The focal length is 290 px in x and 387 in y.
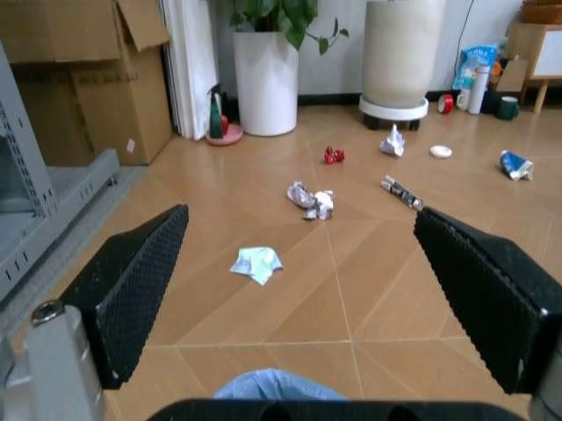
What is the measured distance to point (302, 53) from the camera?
1.948m

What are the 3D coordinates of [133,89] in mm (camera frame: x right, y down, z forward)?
(-645, -405, 1235)

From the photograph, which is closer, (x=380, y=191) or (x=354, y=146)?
(x=380, y=191)

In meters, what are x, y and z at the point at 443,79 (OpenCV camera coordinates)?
(1.176, -0.703, 1.982)

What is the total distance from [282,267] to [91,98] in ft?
3.509

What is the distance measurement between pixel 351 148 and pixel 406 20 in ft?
1.766

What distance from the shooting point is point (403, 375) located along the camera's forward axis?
57.9 centimetres

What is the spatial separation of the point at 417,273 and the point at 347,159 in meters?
0.650

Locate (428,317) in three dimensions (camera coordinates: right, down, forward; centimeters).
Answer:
(36.7, 19.5, 68.5)

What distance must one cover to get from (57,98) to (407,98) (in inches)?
67.83

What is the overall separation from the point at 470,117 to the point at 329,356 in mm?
1728

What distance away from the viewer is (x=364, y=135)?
158.4cm

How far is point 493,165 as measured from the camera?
1.272 m

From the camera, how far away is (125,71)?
1203mm

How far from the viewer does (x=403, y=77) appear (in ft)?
4.847

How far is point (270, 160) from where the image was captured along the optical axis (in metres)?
1.367

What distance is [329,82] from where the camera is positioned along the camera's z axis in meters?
2.008

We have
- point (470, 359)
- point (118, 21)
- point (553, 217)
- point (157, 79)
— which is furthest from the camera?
point (157, 79)

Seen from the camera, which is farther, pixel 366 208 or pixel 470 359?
pixel 366 208

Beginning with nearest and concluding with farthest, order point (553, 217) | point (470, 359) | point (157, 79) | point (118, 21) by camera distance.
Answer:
point (470, 359) < point (553, 217) < point (118, 21) < point (157, 79)

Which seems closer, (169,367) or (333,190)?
(169,367)

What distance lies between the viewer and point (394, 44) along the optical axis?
56.63 inches

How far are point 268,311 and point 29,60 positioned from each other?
1275mm
